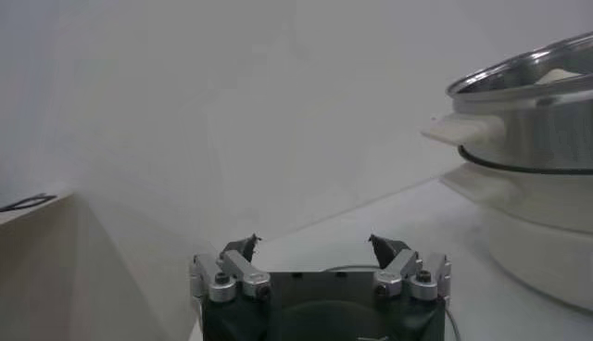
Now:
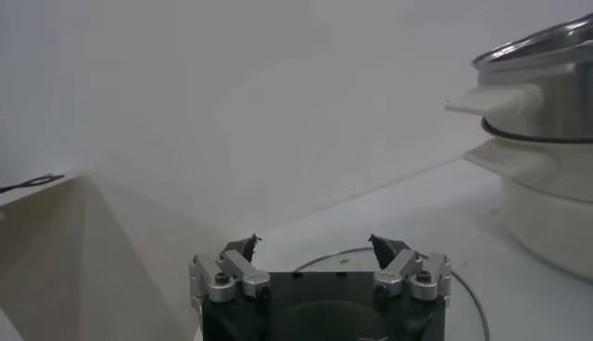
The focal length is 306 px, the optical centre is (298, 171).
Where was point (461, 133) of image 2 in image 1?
[447, 150]
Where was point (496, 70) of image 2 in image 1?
[468, 101]
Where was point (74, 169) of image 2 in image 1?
[67, 187]
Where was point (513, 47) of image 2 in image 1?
[485, 74]
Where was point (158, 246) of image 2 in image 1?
[150, 263]
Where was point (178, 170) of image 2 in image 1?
[169, 188]
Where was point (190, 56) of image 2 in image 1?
[181, 78]
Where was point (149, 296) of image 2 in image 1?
[141, 313]
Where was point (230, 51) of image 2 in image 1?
[220, 73]
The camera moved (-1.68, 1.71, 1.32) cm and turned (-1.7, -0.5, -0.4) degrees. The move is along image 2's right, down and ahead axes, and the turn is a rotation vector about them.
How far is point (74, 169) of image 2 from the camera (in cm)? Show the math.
Same point in image 1: (67, 187)
Lens distortion: small
With the camera's turn undone = (67, 187) rotated by (1.7, 0.5, 0.4) degrees = (71, 176)
Shift in y = 176 - 169 = 7 px, too small to triangulate
Depth ≈ 59.8 cm
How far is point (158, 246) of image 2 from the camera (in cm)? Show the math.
Same point in image 1: (150, 263)
Lens distortion: small
With the camera's turn undone = (150, 263) rotated by (1.7, 0.5, 0.4) degrees = (154, 252)
Shift in y = 252 - 246 = 6 px, too small to triangulate
Depth ≈ 66.1 cm
